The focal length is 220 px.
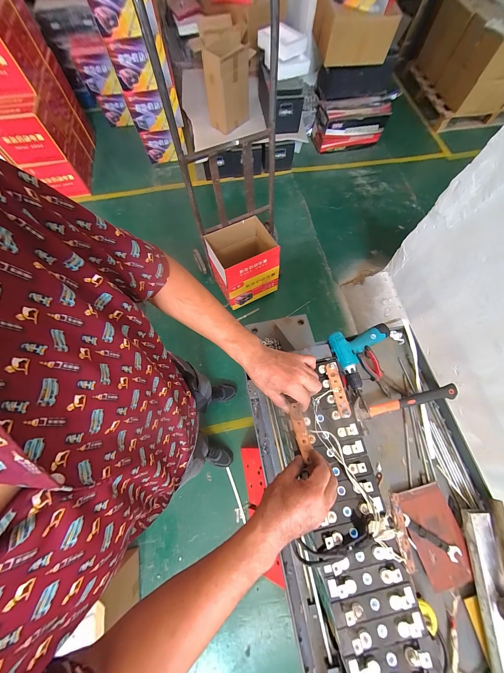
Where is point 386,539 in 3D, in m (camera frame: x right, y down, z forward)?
(0.221, 0.333, 0.370)

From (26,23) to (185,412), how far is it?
2.371 m

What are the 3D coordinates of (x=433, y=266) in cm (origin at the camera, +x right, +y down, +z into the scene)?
(93.0, -35.8, 115.1)

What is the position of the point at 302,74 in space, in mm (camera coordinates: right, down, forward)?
(369, -1909, 1640)

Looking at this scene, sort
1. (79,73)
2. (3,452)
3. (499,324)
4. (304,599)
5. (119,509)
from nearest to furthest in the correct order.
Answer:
1. (3,452)
2. (119,509)
3. (304,599)
4. (499,324)
5. (79,73)

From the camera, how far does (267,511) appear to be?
12.40 inches

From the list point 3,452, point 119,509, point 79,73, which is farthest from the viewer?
point 79,73

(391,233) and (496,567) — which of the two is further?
(391,233)

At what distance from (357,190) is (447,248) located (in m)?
1.292

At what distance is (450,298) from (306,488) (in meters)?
1.230

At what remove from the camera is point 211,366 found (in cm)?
147.1

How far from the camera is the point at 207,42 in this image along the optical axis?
1179mm

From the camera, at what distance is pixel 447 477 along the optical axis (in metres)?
0.650

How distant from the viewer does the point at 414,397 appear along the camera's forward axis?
709 mm

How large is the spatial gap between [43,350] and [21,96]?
216.3 centimetres

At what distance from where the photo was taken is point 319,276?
1.684 meters

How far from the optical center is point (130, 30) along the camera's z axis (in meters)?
0.991

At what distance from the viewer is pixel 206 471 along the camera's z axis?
126.5 cm

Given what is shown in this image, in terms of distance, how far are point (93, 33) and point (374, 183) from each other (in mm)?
2170

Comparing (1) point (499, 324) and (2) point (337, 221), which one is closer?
(1) point (499, 324)

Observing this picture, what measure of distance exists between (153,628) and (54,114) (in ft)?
7.900

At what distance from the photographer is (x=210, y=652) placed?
105.9cm

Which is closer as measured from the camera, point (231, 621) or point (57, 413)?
point (57, 413)
